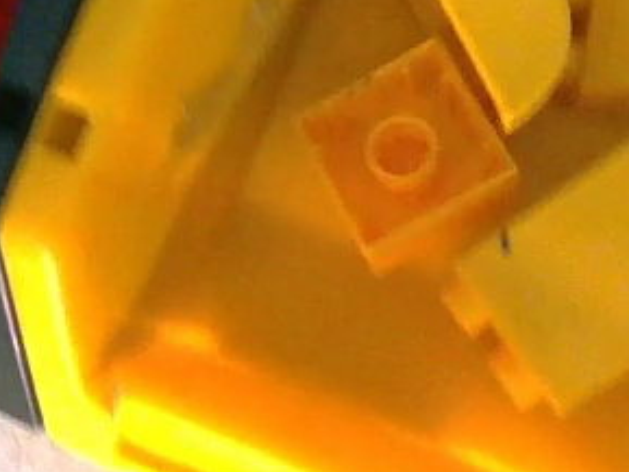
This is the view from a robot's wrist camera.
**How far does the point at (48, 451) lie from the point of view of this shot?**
0.197 metres

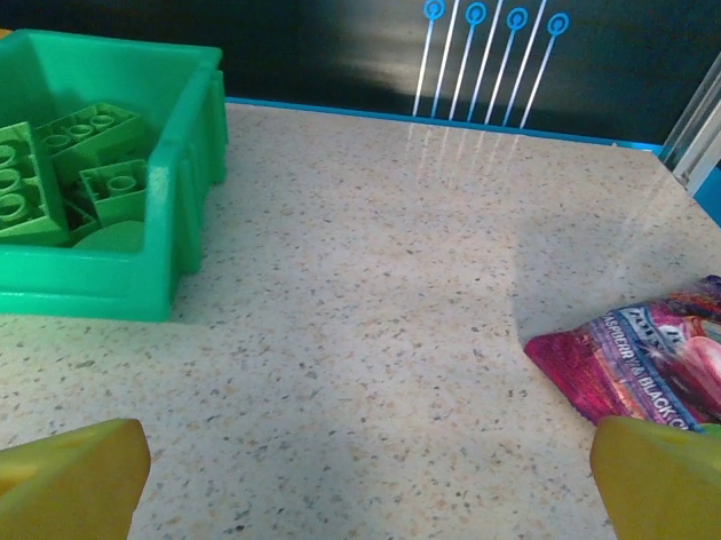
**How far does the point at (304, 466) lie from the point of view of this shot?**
0.177 metres

